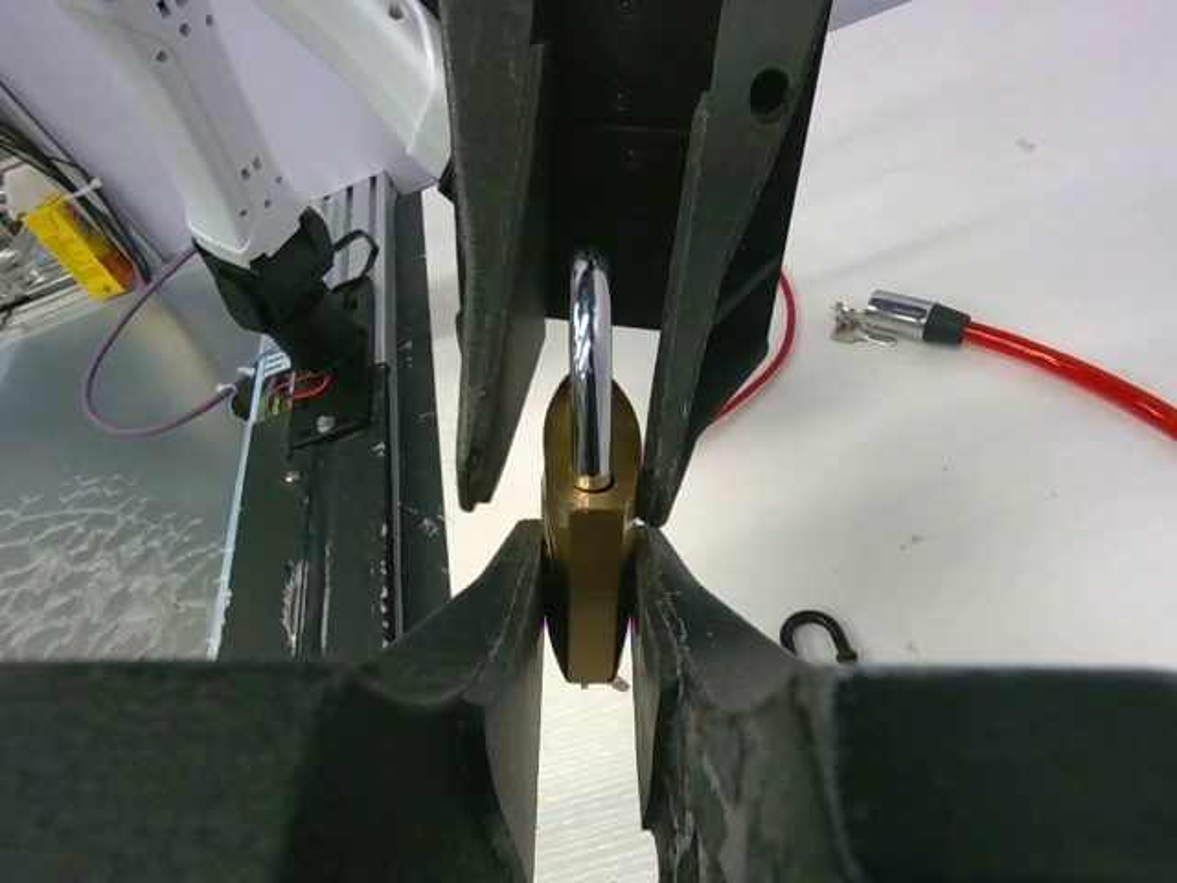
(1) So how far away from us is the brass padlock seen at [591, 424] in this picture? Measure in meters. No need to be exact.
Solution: 0.11 m.
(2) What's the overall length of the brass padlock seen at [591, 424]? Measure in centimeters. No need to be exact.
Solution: 7 cm.
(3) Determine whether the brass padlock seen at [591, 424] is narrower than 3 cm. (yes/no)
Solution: Yes.
